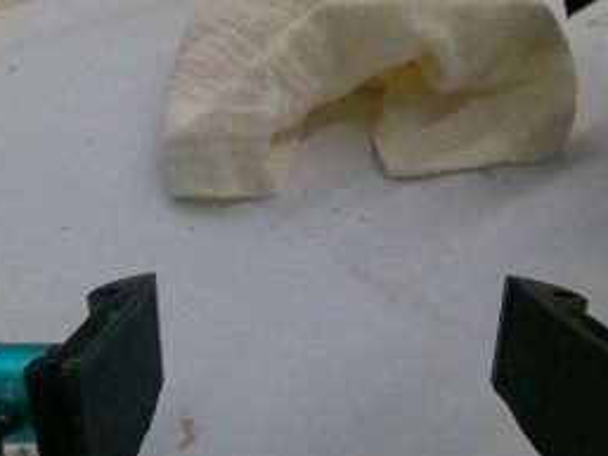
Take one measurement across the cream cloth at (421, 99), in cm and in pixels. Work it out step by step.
True span ≈ 20.1 cm
Edges: (166, 99), (573, 99)
Span in pixels = 573 − 166 = 407 px
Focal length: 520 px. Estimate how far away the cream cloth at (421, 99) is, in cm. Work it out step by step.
Distance = focal length × true span / span in pixels = 520 × 20.1 / 407 = 25.7 cm
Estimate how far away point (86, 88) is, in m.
0.301
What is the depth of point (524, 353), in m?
0.094
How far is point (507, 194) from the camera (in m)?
0.243
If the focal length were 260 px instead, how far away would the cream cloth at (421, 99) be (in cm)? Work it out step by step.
Distance = focal length × true span / span in pixels = 260 × 20.1 / 407 = 12.8 cm
